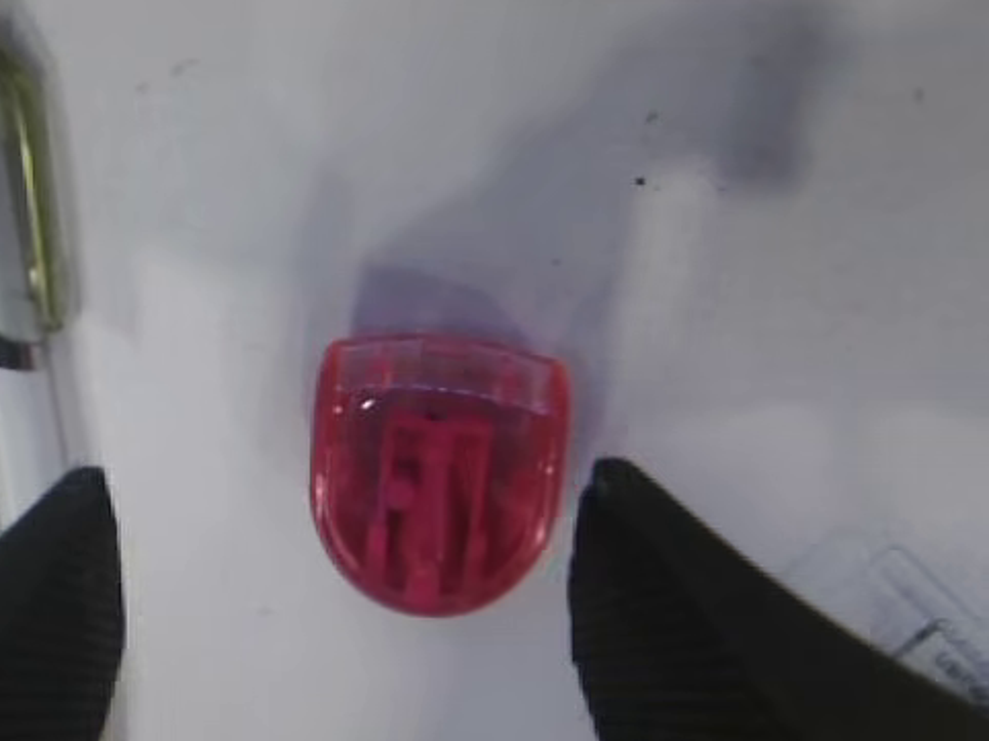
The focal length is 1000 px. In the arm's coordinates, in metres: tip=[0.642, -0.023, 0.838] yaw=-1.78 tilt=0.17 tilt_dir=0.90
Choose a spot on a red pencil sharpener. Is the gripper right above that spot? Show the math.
Red pencil sharpener: at (438, 432)
Where the gripper would land: (360, 401)
Offset right in the image ≈ 0.011 m
Offset up in the image ≈ -0.004 m
Image right, in the arm's axes = (cos(yaw), sin(yaw)) = (cos(-1.78), sin(-1.78)) = (-0.208, -0.978)
Image up, in the arm's axes = (-sin(yaw), cos(yaw)) = (0.978, -0.208)
Move = offset right · image right + offset up · image up = 0.011 · (-0.208, -0.978) + (-0.004) · (0.978, -0.208) = (-0.006, -0.010) m
Goal = tip + move = (0.642, -0.023) + (-0.006, -0.010) = (0.636, -0.033) m
Length of the move = √((-0.006)² + (-0.010)²) = 0.012 m
Lined up (within 0.02 m)? 0.012 < 0.02, so yes
